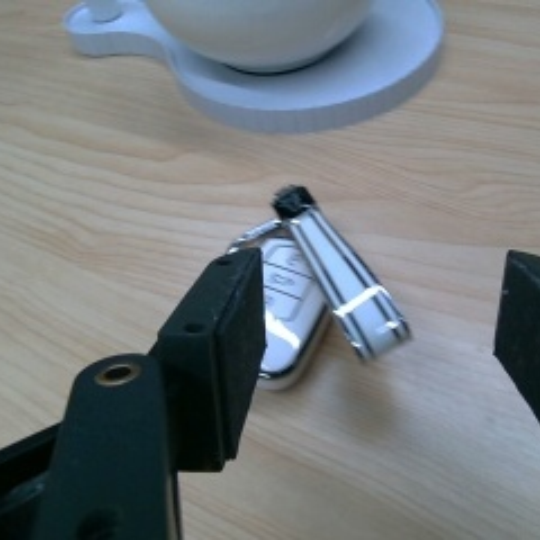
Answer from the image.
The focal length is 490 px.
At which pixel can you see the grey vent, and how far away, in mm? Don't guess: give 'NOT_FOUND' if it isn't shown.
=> NOT_FOUND
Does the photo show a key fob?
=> yes
